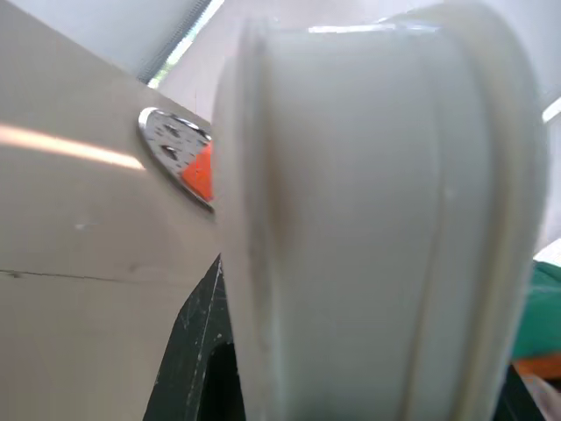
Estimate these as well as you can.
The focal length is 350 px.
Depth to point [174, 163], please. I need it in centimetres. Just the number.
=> 46.2
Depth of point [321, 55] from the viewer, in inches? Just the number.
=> 2.5
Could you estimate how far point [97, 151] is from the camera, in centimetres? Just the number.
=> 35.9
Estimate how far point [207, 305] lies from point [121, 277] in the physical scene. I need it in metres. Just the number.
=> 0.218
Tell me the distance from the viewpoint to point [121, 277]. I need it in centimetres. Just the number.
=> 25.7
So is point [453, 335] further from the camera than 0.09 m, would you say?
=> nope
